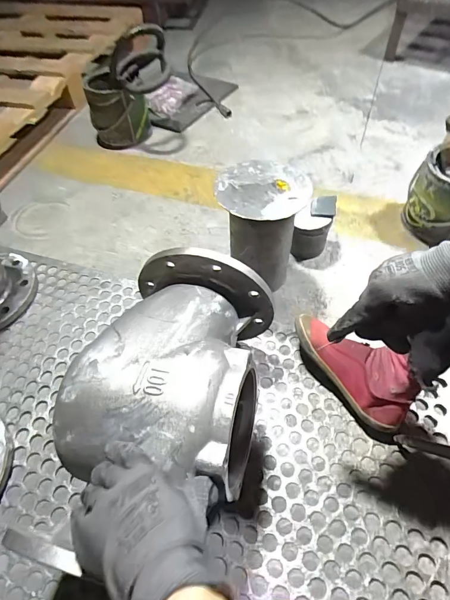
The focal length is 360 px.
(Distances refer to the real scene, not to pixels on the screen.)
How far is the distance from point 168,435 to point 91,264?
0.530m

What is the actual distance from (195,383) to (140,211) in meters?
0.589

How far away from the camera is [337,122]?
105.2 cm

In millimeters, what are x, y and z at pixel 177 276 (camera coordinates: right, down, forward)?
(-69, -34, 528)

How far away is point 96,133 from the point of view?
41.68 inches

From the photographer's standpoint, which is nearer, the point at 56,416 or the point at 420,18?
the point at 56,416

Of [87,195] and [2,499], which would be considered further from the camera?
[87,195]

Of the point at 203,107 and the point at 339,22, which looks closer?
the point at 203,107

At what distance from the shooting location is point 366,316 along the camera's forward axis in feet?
1.170

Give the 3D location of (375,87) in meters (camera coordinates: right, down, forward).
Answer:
(0.496, -0.700, 1.190)

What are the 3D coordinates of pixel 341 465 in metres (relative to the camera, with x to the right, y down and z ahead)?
(0.170, 0.240, 0.526)

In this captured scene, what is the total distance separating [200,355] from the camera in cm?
41.0

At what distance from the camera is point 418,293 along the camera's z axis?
32.5cm

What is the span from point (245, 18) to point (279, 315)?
3.998 ft

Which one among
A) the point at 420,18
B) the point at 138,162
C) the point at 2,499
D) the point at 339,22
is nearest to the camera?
the point at 2,499

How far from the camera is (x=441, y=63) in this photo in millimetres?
1254

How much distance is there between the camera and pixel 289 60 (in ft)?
4.449

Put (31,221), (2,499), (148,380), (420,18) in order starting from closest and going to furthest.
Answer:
(148,380) < (2,499) < (31,221) < (420,18)

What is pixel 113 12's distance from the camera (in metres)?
1.214

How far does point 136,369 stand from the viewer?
0.396 m

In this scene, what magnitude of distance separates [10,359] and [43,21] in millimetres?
1255

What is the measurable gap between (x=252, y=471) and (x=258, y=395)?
4.64 inches

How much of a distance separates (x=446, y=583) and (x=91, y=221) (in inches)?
35.41
